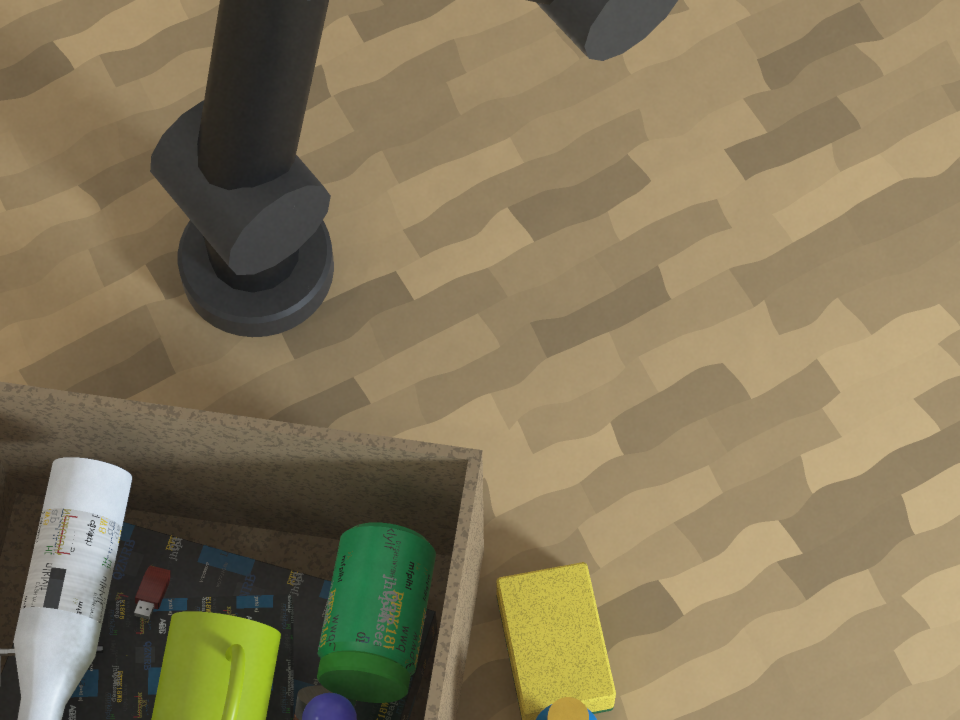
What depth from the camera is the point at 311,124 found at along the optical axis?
6.777 ft

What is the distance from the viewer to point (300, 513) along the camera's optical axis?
6.088 ft

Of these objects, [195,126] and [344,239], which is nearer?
[195,126]

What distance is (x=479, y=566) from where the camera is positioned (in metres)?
1.864

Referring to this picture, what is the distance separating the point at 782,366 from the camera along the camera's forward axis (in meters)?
1.965

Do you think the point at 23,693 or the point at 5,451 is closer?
the point at 23,693

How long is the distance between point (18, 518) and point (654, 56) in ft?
2.295

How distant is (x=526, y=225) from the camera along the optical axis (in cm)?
202.2

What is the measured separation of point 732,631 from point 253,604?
39.9 cm

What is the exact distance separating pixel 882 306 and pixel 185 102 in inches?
25.37

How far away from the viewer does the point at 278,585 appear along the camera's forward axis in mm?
1828

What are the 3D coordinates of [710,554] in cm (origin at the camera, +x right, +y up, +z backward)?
(18.9, -16.0, -189.5)

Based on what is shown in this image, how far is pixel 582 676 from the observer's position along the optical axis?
1812 millimetres

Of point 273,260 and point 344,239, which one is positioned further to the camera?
point 344,239

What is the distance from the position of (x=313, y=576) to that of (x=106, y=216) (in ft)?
1.336

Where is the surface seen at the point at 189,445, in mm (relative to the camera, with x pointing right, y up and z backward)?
(-221, -65, -1756)

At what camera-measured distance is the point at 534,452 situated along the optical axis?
1.933m
